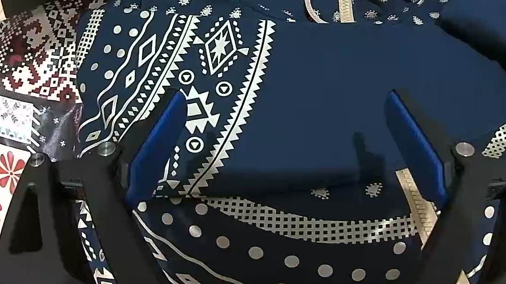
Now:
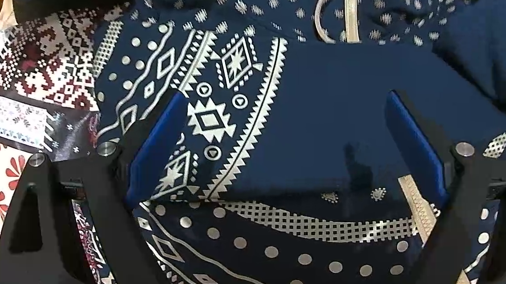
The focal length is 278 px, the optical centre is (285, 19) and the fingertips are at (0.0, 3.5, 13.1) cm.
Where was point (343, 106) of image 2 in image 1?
[337, 93]
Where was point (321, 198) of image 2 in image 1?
[311, 194]
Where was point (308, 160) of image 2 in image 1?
[298, 152]
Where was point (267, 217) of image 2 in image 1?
[252, 215]
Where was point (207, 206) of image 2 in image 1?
[188, 202]
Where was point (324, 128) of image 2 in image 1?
[315, 117]
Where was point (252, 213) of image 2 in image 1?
[236, 210]
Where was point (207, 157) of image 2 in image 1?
[189, 149]
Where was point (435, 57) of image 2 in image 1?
[439, 31]
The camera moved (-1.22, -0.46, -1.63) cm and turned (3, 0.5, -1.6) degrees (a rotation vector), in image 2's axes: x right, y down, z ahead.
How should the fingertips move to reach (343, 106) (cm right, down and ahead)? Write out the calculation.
Match in image 1: (337, 93)
Lens distortion: too large to triangulate
Estimated depth ≈ 21.3 cm
Right of the camera ≈ 4.7 cm
Down from the camera ≈ 7.1 cm
From the fingertips = (right, down, depth) - fingertips = (4.7, 7.1, 21.3) - (0.0, 3.5, 13.1) = (4.7, 3.6, 8.2) cm
Would closing now pinch that exact spot? no
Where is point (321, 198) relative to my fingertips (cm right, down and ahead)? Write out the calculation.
Match in image 1: (311, 194)
Lens distortion: too large to triangulate
Estimated depth ≈ 15.1 cm
Right of the camera ≈ 2.3 cm
Down from the camera ≈ 11.6 cm
From the fingertips = (right, down, depth) - fingertips = (2.3, 11.6, 15.1) - (0.0, 3.5, 13.1) = (2.3, 8.1, 2.0) cm
Would closing now pinch that exact spot? no
